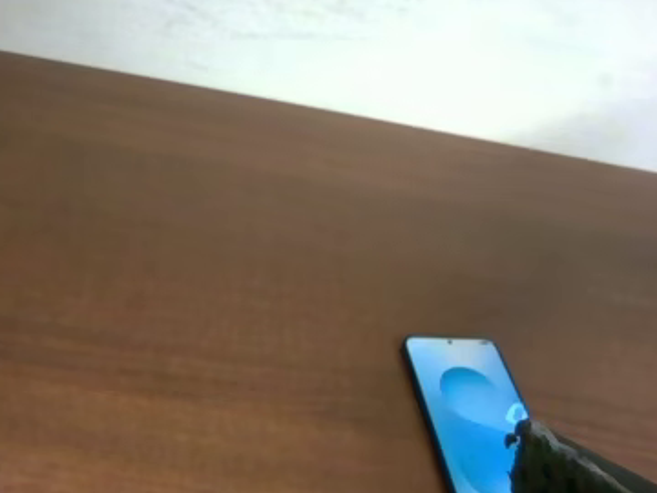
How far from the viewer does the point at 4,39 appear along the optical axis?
0.608 metres

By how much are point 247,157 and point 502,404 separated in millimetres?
319

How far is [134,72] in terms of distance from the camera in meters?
0.647

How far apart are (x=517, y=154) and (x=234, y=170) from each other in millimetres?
353

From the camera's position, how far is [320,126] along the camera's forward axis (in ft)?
2.182

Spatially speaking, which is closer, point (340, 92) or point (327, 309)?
point (327, 309)

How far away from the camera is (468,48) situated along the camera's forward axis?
664mm

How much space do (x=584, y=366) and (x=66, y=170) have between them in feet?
1.500

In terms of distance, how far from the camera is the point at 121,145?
546mm

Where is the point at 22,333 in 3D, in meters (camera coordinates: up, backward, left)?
(-0.057, -0.365, 0.201)

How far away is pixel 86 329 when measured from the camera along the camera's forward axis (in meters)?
0.381

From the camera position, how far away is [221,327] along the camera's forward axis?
0.416 meters

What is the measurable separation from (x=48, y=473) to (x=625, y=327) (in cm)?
47.1

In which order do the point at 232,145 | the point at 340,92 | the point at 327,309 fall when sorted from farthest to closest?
the point at 340,92 → the point at 232,145 → the point at 327,309

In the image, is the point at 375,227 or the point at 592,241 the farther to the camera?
the point at 592,241

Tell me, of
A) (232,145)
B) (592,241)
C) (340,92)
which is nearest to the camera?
(232,145)

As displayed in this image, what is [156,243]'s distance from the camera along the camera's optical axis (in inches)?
18.15

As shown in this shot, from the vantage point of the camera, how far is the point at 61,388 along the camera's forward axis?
1.132 feet

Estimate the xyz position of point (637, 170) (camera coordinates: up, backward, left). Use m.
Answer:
(0.092, -0.783, -0.371)

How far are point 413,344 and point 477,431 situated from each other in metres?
0.075

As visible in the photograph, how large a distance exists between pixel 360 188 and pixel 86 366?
1.070 feet

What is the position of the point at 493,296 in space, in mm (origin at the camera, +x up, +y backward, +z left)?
(-43, -526, -137)

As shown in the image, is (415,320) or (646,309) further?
(646,309)
